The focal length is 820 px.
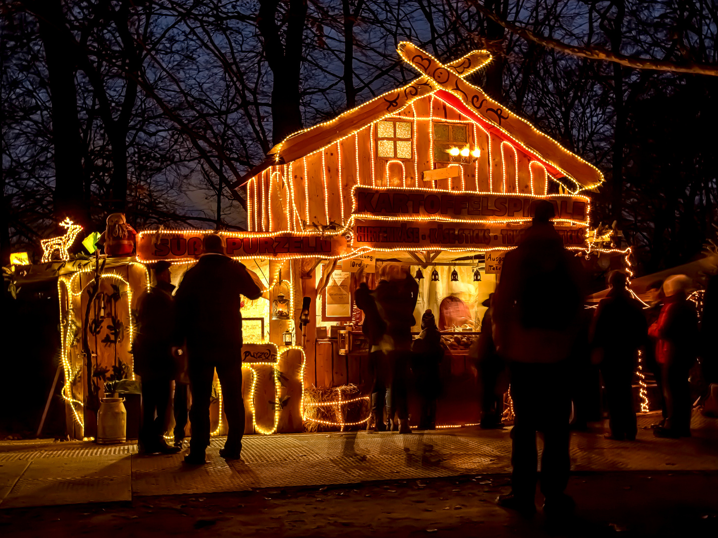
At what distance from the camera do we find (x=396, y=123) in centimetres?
1369

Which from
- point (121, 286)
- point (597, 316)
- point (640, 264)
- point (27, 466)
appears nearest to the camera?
point (27, 466)

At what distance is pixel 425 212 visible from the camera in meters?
11.4

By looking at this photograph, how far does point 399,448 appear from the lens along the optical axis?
26.5ft

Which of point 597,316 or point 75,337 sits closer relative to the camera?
point 597,316

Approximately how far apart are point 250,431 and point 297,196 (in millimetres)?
4360

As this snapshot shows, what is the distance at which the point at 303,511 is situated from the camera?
18.2ft

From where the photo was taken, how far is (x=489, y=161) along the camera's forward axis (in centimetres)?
1424

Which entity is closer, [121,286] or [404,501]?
[404,501]

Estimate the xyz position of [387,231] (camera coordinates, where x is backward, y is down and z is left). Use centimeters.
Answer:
(-1109, -51, -38)

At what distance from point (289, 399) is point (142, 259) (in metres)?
2.53

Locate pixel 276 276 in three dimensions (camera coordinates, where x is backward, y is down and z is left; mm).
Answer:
(-11129, 98, 1110)

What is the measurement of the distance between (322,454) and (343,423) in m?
3.36

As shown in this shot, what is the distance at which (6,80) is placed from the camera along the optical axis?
874 inches

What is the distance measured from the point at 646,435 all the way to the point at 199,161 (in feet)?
68.2

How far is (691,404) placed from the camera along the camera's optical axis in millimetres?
9165

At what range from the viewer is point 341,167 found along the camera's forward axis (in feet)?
44.0

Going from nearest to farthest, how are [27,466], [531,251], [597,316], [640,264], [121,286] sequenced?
[531,251] → [27,466] → [597,316] → [121,286] → [640,264]

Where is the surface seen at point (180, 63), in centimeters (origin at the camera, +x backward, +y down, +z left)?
(-2282, -571, 496)

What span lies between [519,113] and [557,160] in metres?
11.5

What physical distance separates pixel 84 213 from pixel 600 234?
9.82m

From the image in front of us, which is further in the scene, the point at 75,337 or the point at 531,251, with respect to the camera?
the point at 75,337

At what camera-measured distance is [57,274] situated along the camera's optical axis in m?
10.6
